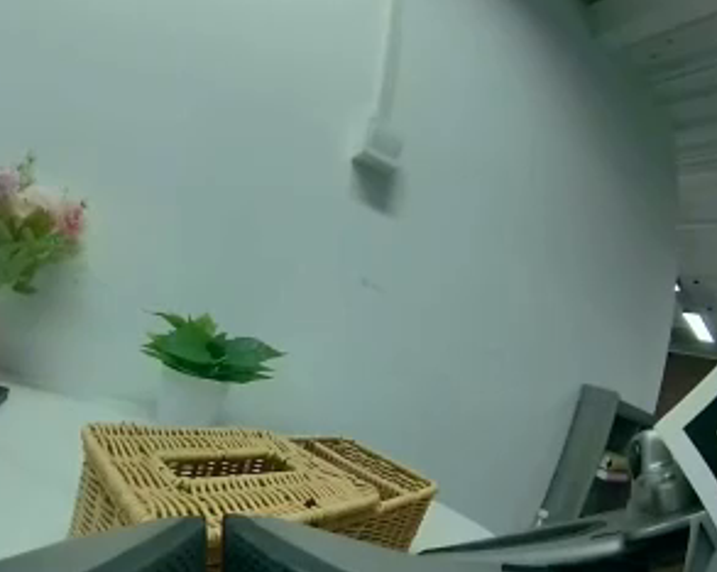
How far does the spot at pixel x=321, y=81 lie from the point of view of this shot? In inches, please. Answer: 30.0
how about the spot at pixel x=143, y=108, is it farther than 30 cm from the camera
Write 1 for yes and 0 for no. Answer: 1
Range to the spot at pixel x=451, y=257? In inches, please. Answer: 37.8
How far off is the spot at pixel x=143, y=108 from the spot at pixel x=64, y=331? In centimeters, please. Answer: 41.8
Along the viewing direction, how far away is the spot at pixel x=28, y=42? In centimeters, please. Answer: 43.0
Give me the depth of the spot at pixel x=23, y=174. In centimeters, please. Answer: 41.0
